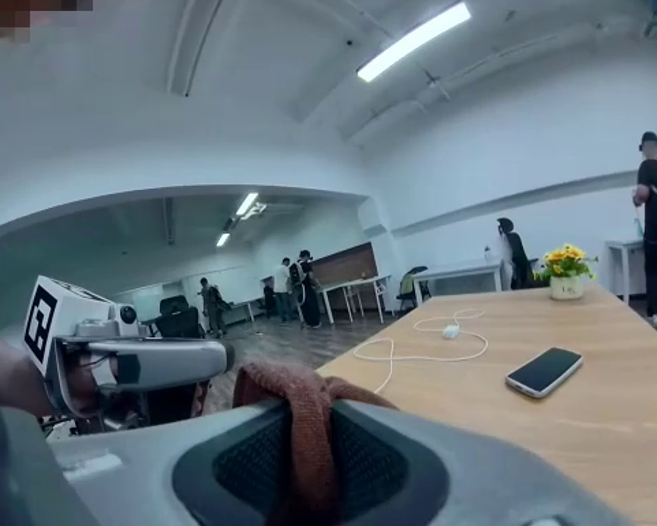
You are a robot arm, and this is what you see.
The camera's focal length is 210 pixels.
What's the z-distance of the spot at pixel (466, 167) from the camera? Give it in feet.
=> ~8ft
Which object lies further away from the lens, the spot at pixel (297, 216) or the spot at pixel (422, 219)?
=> The spot at pixel (297, 216)
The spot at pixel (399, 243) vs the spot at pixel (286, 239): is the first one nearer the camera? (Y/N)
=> Y
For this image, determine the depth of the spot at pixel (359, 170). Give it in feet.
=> ~11ft
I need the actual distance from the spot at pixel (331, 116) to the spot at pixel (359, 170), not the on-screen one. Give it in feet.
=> ~3ft
